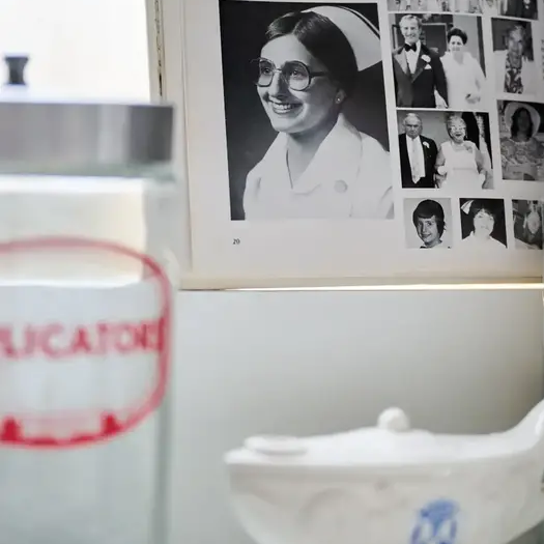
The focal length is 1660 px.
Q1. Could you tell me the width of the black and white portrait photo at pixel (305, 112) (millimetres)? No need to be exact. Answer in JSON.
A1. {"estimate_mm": 70}

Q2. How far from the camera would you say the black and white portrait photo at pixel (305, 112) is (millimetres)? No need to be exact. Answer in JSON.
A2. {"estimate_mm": 733}

